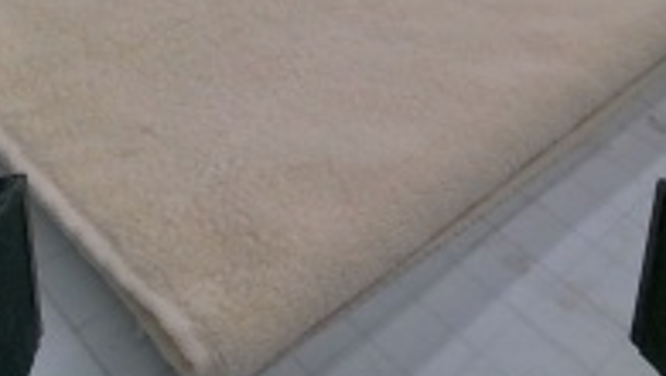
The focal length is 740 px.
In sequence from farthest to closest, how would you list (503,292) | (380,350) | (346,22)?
(346,22) > (503,292) > (380,350)

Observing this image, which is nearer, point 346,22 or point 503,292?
point 503,292

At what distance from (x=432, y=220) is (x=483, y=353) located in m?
0.038

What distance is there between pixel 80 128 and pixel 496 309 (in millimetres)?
128

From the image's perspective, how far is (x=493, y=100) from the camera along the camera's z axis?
232 mm

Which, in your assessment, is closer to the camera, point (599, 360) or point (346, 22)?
point (599, 360)

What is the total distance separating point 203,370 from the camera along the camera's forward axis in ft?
0.527

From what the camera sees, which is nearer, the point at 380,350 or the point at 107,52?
the point at 380,350

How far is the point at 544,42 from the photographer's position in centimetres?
25.9

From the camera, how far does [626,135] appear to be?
0.275 m

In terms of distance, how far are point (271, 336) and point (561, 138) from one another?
124 millimetres

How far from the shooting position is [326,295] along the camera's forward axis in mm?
180

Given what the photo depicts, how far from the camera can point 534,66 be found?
24.7cm

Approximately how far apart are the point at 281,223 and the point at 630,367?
10.2cm

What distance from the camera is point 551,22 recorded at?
269mm

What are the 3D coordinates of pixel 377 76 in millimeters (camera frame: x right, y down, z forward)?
(13, -35, 235)

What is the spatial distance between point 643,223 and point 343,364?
0.114 metres

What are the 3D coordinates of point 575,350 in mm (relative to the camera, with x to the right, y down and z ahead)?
(65, 44, 208)

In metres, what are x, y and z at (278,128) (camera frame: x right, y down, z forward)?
(-0.016, -0.017, 0.213)

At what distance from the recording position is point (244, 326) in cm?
16.6

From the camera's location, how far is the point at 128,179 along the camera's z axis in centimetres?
19.2

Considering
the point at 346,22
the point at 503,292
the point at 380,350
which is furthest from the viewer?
the point at 346,22

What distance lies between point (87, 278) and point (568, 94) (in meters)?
0.159
